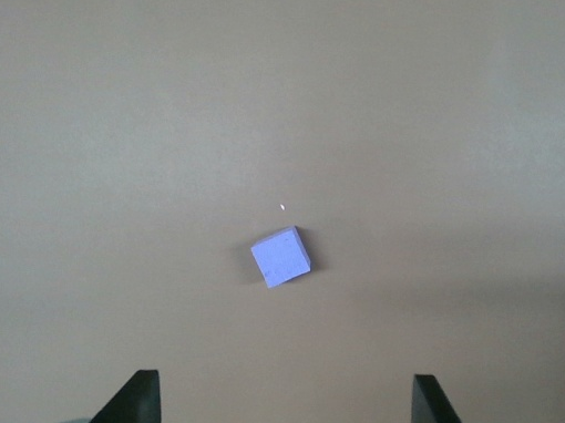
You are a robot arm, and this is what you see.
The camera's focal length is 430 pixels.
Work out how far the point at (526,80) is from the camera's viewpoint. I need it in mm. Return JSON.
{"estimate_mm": 585}

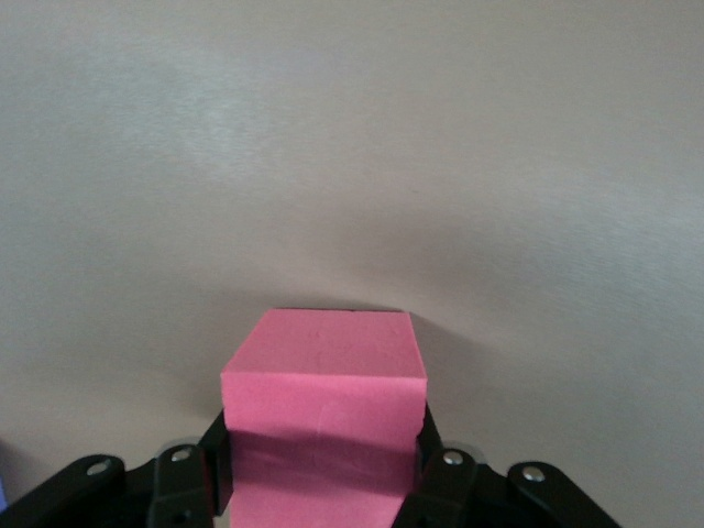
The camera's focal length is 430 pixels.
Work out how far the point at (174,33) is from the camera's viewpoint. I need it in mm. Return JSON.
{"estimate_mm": 162}

